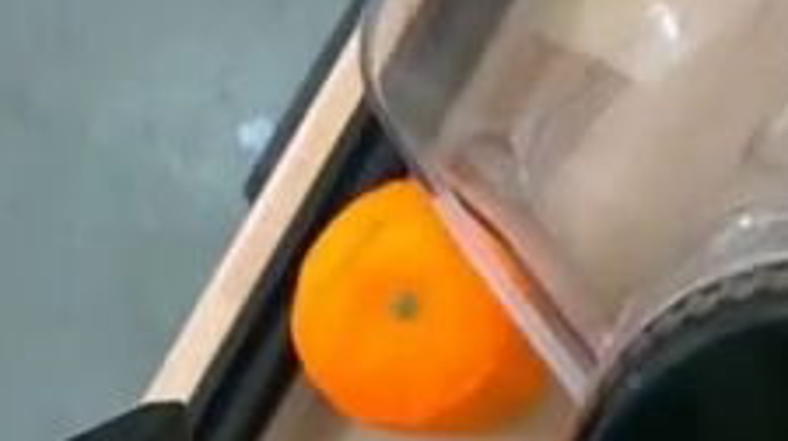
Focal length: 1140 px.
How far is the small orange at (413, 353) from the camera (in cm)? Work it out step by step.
True span ≈ 6.7 cm
Opposite edges: (327, 227), (467, 432)
Apparent span = sqrt((467 - 327)^2 + (432 - 227)^2) = 248 px
Distance = focal length * true span / apparent span = 1140 * 6.7 / 248 = 30.8 cm
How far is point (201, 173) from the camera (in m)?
1.34
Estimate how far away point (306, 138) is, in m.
0.37
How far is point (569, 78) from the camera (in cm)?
35.6
